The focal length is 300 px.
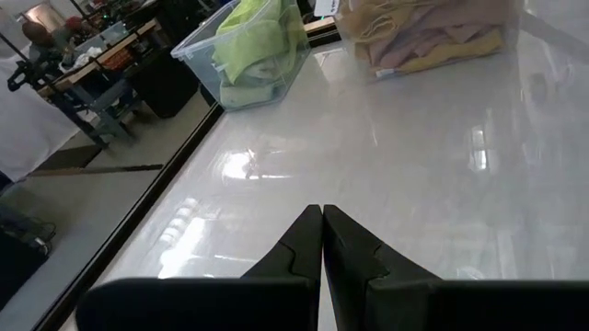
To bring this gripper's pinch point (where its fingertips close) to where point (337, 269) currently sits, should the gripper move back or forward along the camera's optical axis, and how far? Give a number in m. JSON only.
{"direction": "back", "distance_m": 0.027}

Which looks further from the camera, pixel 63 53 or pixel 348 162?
pixel 63 53

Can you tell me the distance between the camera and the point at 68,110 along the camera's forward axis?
3406mm

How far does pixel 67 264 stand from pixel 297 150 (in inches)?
101.96

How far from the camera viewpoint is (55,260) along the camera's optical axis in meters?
2.32

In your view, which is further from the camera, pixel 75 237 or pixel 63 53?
pixel 63 53

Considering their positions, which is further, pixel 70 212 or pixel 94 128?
pixel 94 128

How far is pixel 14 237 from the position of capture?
7.508ft

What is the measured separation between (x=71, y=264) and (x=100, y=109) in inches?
75.82

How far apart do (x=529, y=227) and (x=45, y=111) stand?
15.998ft

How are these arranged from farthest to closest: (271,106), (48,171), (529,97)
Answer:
(48,171)
(271,106)
(529,97)

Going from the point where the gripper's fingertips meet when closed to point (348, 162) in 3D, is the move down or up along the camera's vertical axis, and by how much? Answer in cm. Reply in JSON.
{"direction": "up", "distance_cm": 2.7}

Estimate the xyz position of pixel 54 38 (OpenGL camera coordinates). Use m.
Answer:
(-2.538, 1.370, -3.095)

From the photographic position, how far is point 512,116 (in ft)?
1.02

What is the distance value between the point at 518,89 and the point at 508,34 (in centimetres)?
10.1

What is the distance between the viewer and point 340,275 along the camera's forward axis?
0.08m

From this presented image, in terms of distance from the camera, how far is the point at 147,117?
391.3 centimetres

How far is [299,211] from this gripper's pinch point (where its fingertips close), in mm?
234

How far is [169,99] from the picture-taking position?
3.56 meters

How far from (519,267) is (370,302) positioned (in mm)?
216

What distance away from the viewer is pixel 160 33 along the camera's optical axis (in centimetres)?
382.9

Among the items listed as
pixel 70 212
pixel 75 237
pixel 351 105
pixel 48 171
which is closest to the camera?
pixel 351 105

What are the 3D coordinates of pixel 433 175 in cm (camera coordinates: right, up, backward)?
(13.8, -0.7, -30.0)

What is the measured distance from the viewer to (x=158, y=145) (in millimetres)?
3102

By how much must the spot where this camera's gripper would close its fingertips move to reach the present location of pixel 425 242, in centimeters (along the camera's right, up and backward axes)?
(10.0, -4.4, -14.4)

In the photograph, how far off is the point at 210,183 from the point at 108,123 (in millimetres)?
3785

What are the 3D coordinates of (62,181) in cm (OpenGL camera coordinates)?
(-280.5, -15.6, -352.8)
